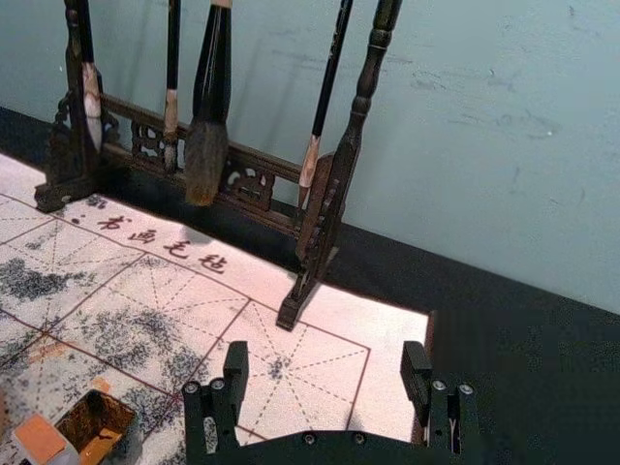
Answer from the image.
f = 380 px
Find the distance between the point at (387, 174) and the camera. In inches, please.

About 15.7 inches

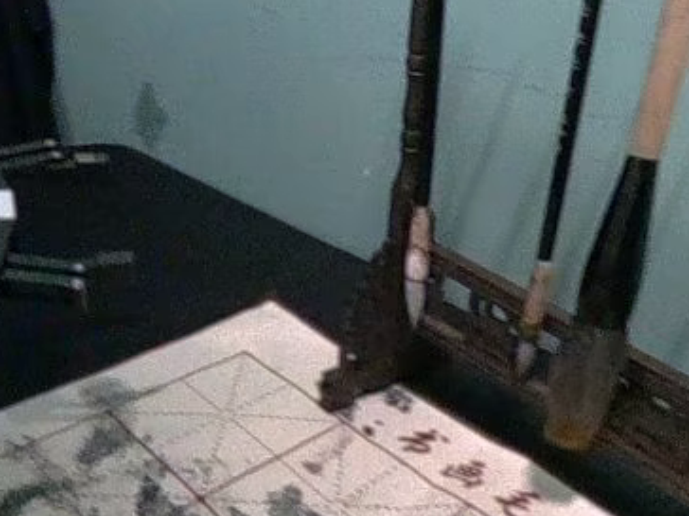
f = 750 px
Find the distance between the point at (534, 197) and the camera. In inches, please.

About 19.5 inches

